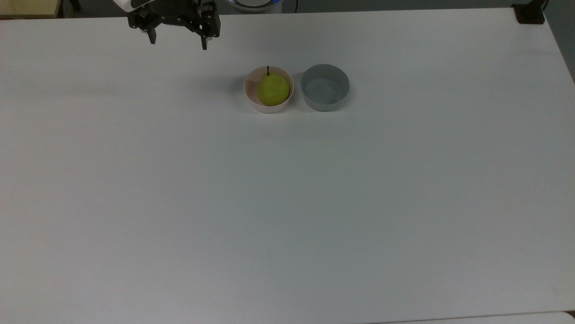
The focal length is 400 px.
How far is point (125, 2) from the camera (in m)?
0.532
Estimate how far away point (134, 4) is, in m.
0.544
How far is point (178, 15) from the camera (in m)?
0.620
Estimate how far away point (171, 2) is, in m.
0.591
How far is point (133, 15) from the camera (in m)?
0.658
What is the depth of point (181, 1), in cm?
59.7
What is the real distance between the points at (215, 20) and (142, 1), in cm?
14.6
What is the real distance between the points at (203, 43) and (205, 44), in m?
0.006
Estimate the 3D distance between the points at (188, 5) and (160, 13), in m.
0.045
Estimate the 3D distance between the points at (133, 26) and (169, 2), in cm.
13.1
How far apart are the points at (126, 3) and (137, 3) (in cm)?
1.7
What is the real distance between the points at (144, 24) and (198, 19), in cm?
9.2
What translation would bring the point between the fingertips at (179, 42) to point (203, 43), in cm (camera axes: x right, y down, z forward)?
4.8, 0.8, -1.9
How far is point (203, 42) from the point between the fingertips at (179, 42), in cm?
5.2
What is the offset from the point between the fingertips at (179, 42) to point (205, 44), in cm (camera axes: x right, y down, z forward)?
5.0, 0.9, -1.3
